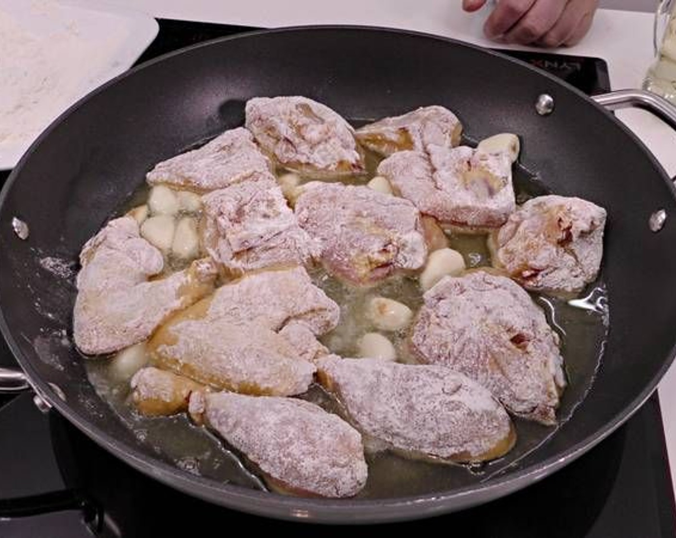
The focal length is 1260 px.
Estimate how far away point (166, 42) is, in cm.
92.1
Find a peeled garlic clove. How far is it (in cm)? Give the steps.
Location: (441, 266)
Opposite edges: (420, 282), (460, 253)
Span in the image = sqrt((460 - 420)^2 + (282 - 253)^2) = 49 px
True span ≈ 2.8 cm
Distance from the camera = focal length * true span / span in the image = 1260 * 2.8 / 49 = 72.0 cm
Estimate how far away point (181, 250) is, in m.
0.723
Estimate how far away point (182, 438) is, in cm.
62.9
